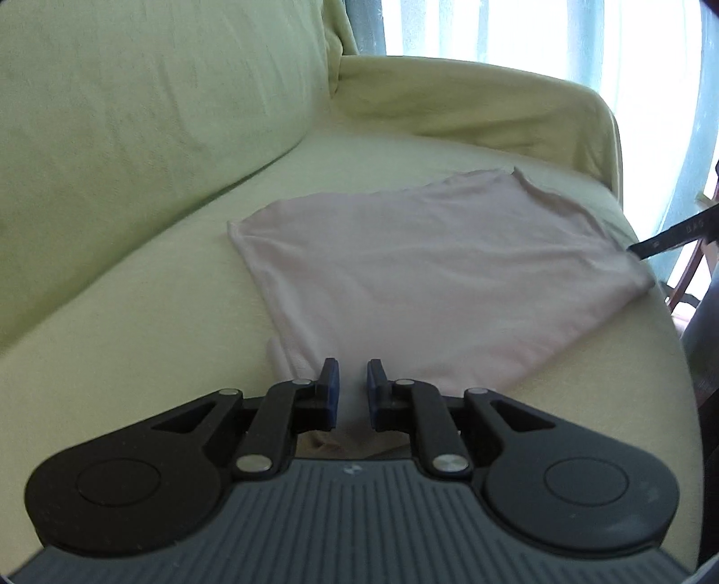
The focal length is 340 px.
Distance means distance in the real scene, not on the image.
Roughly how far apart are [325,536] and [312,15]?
732mm

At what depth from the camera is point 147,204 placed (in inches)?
12.72

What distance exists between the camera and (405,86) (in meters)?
0.571

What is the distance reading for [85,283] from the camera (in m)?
0.258

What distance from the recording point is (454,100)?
557mm

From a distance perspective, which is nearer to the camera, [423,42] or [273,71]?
[273,71]

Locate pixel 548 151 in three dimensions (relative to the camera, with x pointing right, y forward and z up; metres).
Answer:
(0.365, 0.527, 0.271)

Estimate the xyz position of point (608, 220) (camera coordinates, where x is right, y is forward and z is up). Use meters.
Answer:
(0.326, 0.339, 0.095)

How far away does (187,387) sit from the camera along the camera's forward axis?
17.5 centimetres

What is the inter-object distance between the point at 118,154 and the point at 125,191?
0.042 m

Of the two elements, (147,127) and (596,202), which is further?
(596,202)

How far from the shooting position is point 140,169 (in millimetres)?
302

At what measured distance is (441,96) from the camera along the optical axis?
56.1 cm

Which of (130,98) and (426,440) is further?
(130,98)

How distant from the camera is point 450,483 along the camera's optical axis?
54 millimetres

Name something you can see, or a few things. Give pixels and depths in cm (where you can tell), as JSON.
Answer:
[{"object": "sofa backrest", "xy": [148, 99], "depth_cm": 28.2}, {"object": "pale pink garment", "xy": [431, 269]}, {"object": "green sofa seat", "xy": [134, 324]}, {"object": "armrest", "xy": [472, 103], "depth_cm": 54.8}, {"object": "bright curtained window", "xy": [539, 35]}]

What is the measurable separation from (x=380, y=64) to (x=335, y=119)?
0.155 meters

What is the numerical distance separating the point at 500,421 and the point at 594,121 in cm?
64.6
